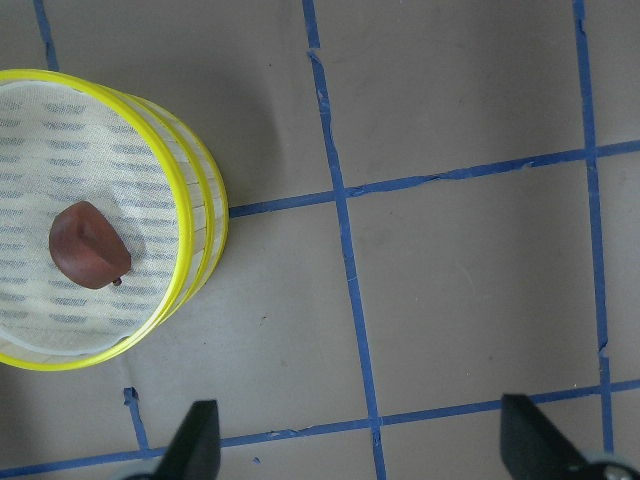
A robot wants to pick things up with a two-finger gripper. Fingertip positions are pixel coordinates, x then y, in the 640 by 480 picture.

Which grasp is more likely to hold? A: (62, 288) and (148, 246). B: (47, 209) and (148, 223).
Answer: A

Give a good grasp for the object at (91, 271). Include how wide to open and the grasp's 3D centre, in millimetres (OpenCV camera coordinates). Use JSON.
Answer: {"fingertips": [[58, 277], [129, 224]], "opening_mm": 75, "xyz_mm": [-179, 9, 365]}

